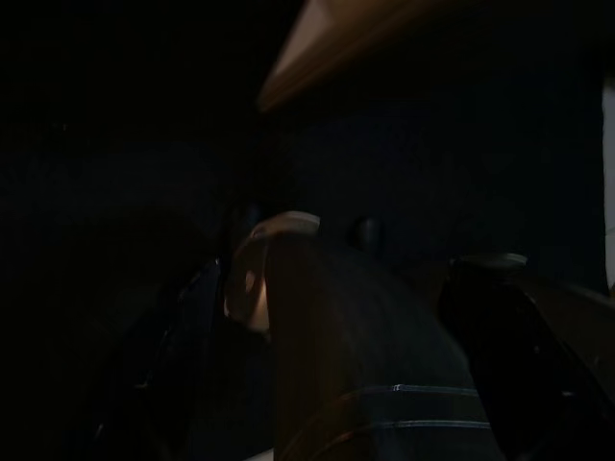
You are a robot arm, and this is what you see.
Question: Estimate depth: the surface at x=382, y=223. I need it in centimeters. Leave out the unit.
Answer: 69.3

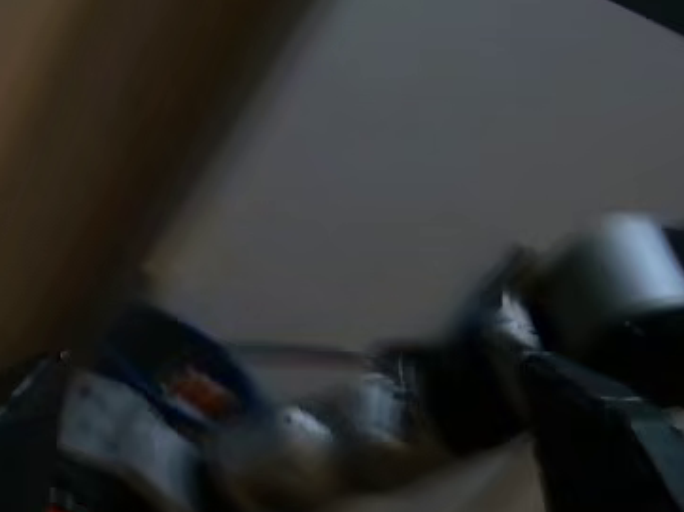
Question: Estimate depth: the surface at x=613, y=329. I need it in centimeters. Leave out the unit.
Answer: 29.1

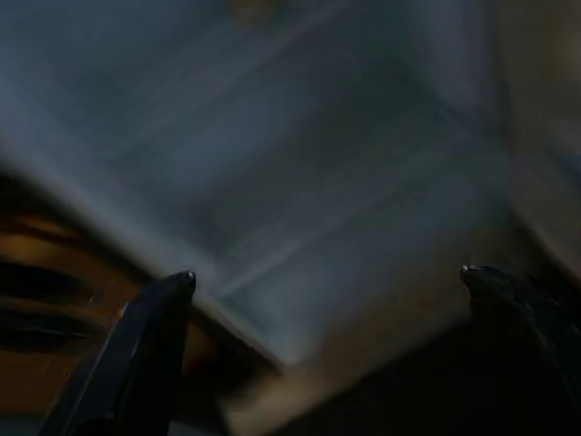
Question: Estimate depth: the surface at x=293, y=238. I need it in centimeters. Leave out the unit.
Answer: 58.6

